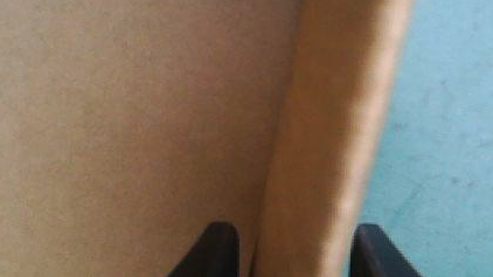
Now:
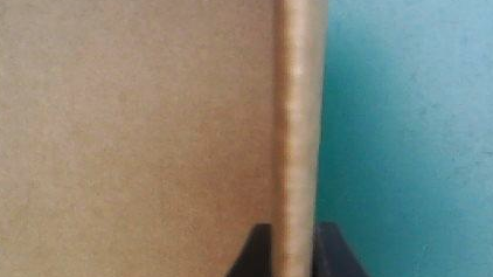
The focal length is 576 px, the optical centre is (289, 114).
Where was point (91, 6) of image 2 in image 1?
out of view
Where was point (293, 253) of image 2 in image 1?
moved
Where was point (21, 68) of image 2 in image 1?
out of view
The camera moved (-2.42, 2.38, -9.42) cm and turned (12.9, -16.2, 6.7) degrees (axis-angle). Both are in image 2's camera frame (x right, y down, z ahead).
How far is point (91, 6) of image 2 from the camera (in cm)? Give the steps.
Match in image 1: out of view, so can't triangulate
Depth by eye ≈ 16.6 cm
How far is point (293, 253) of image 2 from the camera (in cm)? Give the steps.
Match in image 1: it moved, so can't triangulate
Depth by eye ≈ 9.2 cm
